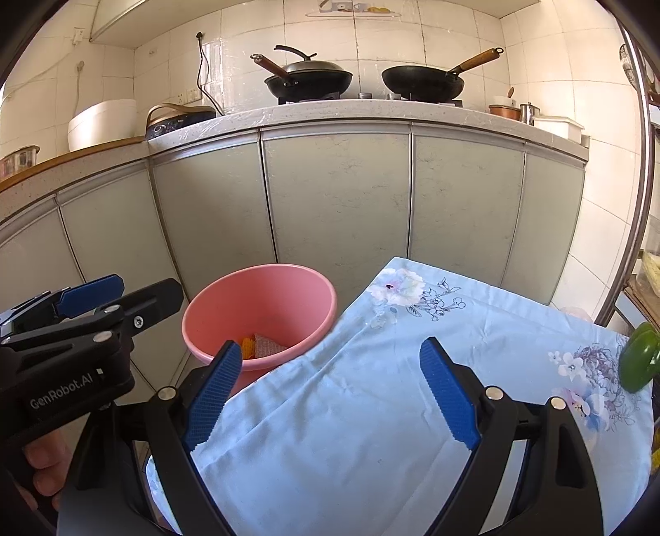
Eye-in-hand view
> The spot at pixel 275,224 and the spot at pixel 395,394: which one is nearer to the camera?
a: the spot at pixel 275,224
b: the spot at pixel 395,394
b: the spot at pixel 395,394
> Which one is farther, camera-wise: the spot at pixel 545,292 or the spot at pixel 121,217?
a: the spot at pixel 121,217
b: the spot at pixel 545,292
b: the spot at pixel 545,292
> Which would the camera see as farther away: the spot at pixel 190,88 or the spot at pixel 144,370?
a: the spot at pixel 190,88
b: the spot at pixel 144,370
a: the spot at pixel 190,88
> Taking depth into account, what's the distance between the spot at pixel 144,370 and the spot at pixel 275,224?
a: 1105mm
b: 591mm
b: 591mm
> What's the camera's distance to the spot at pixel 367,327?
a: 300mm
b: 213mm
a: 300mm
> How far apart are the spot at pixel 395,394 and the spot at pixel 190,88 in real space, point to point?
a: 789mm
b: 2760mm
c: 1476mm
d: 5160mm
c: 1476mm
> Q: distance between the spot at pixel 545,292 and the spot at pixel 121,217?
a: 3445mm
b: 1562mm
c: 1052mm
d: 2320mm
b: 1562mm
